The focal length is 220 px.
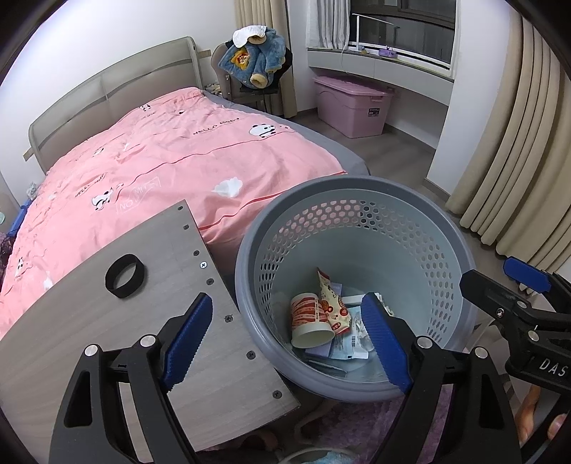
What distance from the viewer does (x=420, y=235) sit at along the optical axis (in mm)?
264

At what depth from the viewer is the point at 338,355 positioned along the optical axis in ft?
1.17

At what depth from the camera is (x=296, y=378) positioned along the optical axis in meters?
0.14

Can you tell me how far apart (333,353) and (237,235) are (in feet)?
0.95

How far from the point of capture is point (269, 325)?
0.19m

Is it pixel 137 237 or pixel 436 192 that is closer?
pixel 137 237

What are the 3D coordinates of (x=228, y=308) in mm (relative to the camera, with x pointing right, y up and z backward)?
(-57, -64, -204)

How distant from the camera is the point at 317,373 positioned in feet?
0.47

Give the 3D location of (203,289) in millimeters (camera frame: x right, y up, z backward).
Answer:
(-88, -48, -219)

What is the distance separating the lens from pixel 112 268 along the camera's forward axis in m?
0.22

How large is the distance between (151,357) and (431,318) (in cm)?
29.8

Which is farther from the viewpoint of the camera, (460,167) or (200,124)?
(460,167)

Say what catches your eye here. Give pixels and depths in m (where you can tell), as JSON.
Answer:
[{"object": "pink bed", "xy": [160, 167], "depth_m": 0.468}, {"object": "wooden board", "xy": [89, 321]}]

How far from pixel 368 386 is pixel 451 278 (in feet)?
0.56

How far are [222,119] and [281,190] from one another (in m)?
0.59

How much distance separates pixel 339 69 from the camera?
4.671ft

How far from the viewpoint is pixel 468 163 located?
0.88 m
